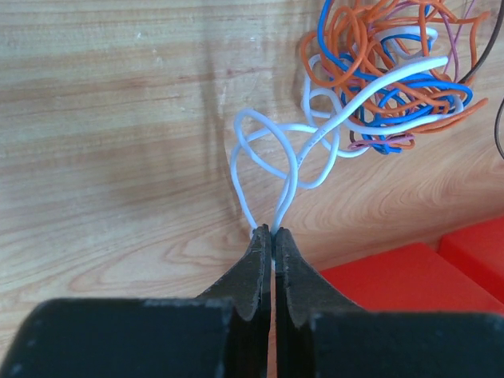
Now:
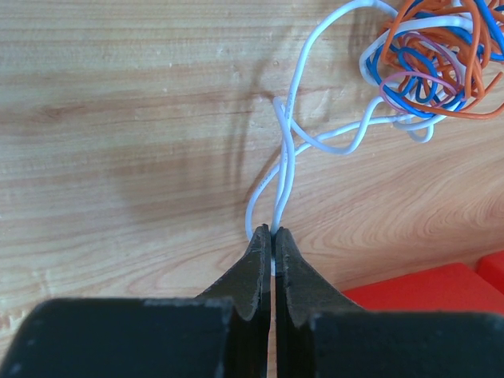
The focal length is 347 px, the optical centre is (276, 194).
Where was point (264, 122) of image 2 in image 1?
[195, 107]
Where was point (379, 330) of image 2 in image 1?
on the gripper
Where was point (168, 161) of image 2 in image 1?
[96, 151]
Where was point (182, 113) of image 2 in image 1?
[106, 100]
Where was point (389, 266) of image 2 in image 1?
[347, 249]
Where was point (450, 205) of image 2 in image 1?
[403, 185]
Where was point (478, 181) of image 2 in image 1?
[429, 160]
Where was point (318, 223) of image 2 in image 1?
[266, 209]
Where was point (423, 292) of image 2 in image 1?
[381, 273]
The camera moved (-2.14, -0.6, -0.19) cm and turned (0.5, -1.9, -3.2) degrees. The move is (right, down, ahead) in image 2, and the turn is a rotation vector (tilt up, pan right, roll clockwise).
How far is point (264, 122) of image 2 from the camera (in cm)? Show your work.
Same point in image 1: (195, 107)
Lens distortion: small
Without the rotation = (195, 107) rotated by (-0.5, 1.9, 3.2) degrees = (212, 107)
Disparity in x = 212 - 264 = -52 px
Pixels from centre = 212 - 276 = -64 px
Depth = (focal length × move right - pixels from centre × move ahead) / disparity = (347 × (-2.14) - (-64) × (-0.19)) / (-52) = (-742.58 - 12.16) / (-52) = -754.74 / (-52) = 14.5 cm
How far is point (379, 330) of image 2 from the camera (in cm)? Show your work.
Same point in image 1: it moves with the camera, so can't triangulate
Depth ≈ 3.2 cm
